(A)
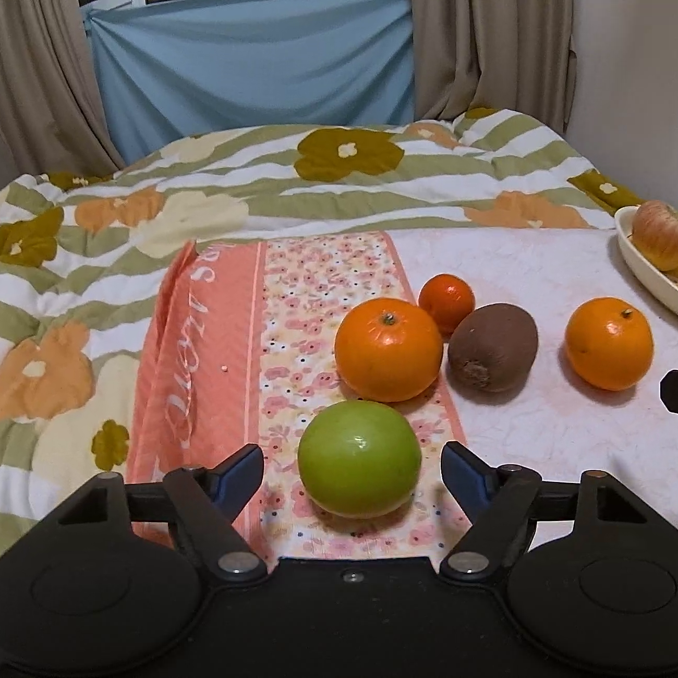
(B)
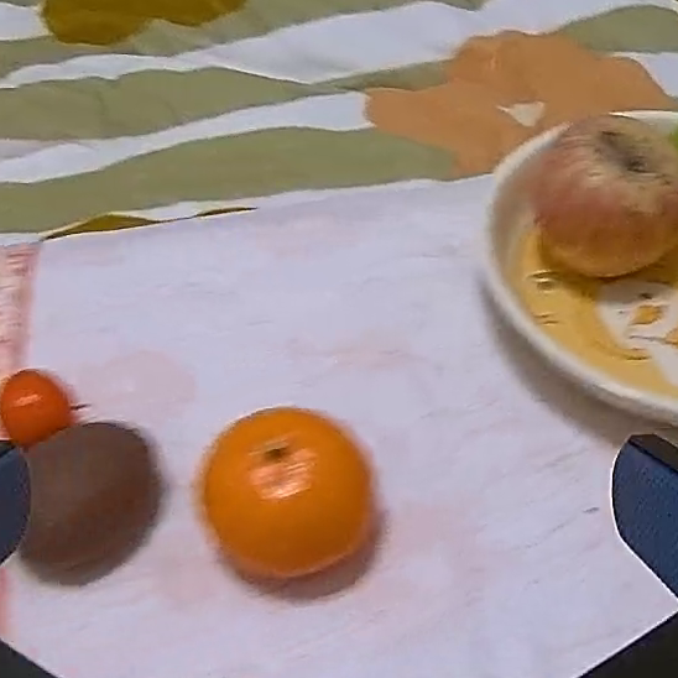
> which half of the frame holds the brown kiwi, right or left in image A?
right
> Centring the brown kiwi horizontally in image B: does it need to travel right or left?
right
